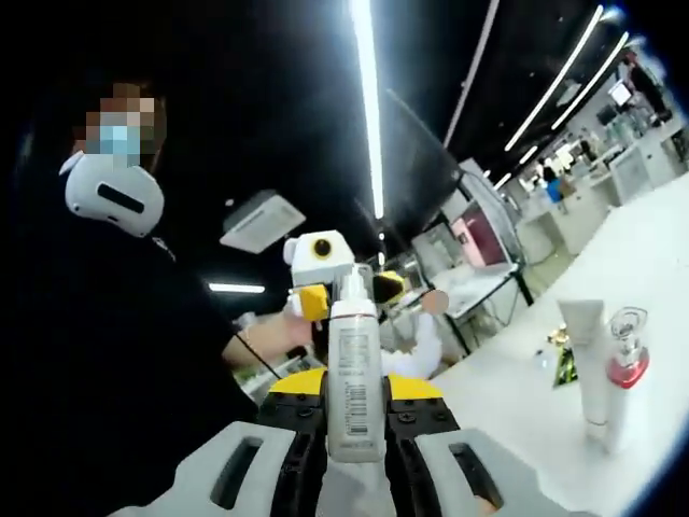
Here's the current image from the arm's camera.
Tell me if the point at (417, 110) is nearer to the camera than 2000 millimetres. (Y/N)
N.
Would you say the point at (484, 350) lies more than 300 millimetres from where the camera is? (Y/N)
Y.
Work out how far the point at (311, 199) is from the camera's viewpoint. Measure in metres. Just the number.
3.43
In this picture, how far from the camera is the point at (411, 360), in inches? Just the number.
28
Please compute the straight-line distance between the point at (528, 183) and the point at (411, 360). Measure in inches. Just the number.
212
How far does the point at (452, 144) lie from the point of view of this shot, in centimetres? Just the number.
379
